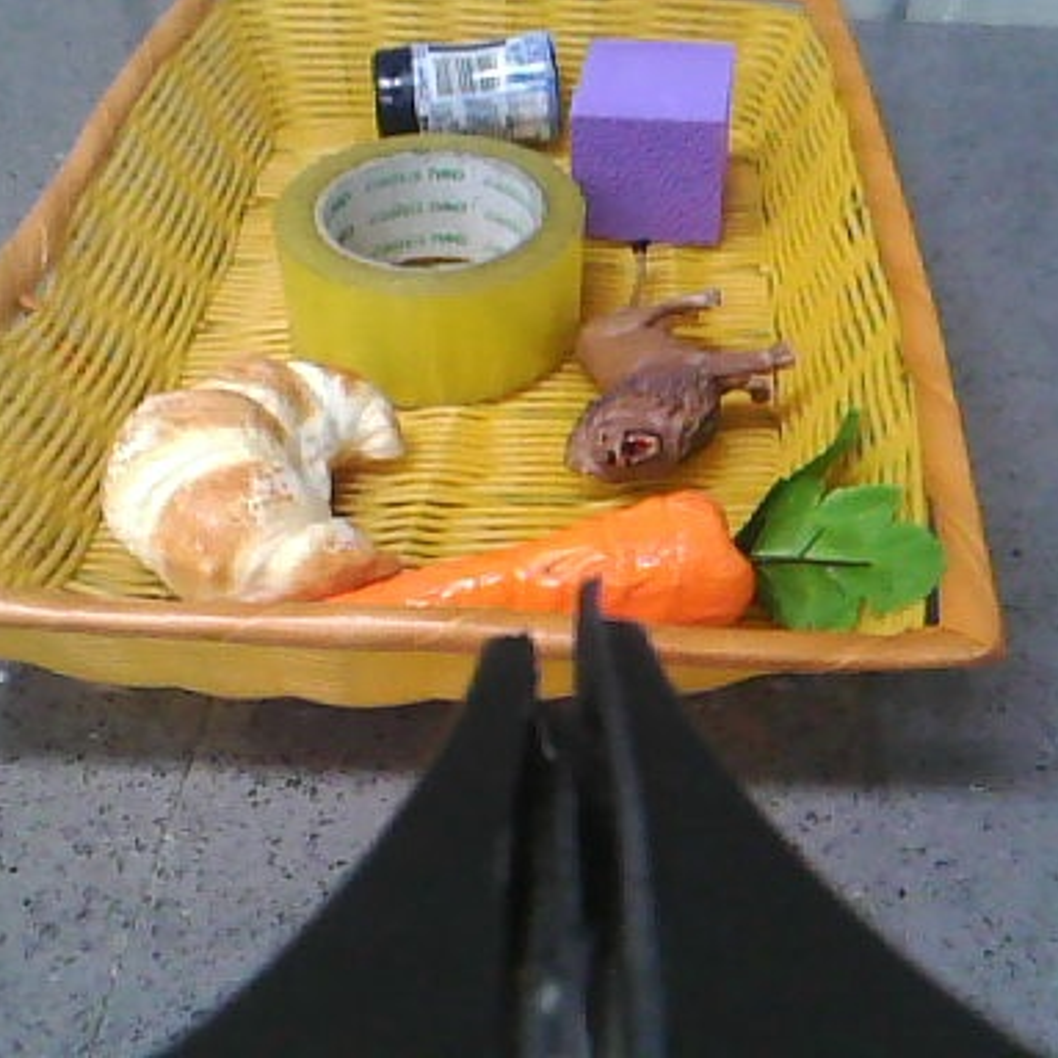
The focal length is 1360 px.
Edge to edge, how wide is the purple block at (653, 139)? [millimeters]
about 60 millimeters
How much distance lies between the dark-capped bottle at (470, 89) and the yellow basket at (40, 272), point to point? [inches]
about 7.9 inches
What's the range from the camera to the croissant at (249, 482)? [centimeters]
about 37.0 centimeters
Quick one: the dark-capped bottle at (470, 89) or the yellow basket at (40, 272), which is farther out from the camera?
the dark-capped bottle
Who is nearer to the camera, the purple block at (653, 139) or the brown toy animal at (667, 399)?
the brown toy animal
